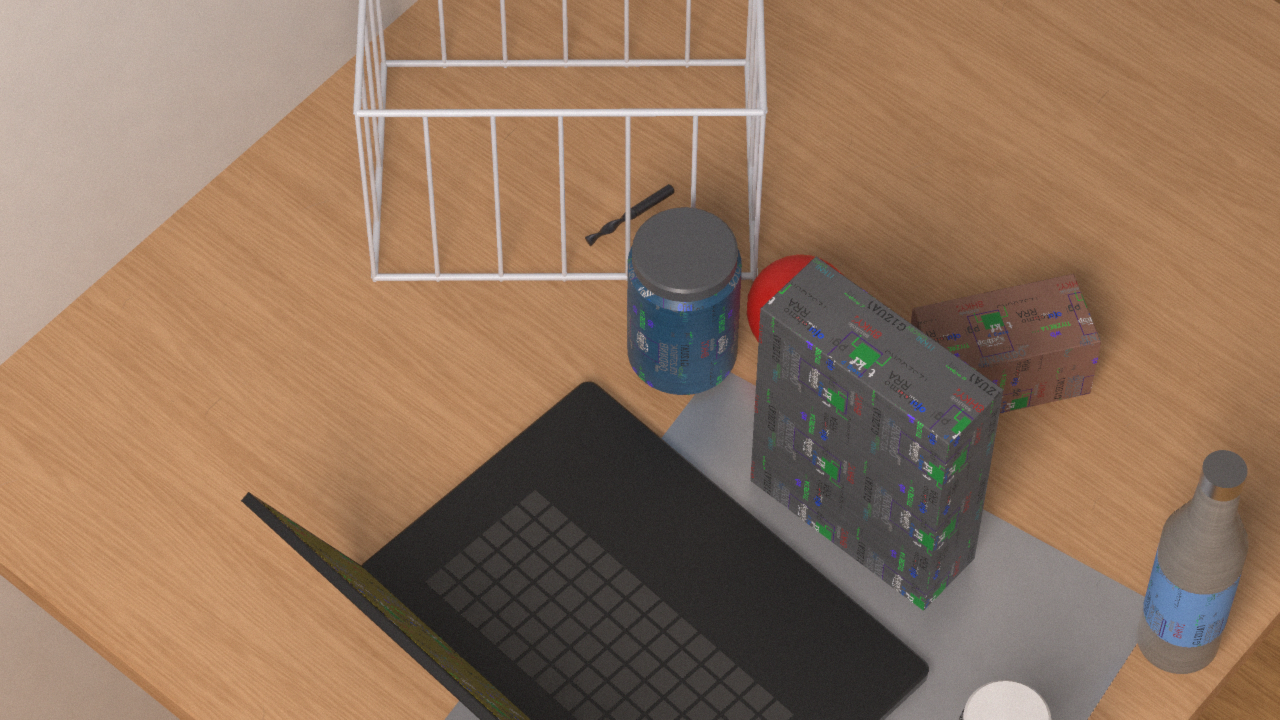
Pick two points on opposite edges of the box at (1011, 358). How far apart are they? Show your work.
True span ≈ 9.3 cm
Edges: (997, 290), (1022, 408)
Span in the image = √((1022 - 997)² + (408 - 290)²) = 121 px
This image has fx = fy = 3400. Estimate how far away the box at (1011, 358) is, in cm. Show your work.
Depth = focal length · true span / span in the image = 3400 · 9.3 / 121 = 261.3 cm
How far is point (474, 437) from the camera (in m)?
2.557
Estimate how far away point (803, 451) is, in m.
2.440
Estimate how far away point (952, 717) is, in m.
2.425
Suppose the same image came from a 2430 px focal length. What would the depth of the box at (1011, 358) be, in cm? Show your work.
Depth = focal length · true span / span in the image = 2430 · 9.3 / 121 = 186.8 cm
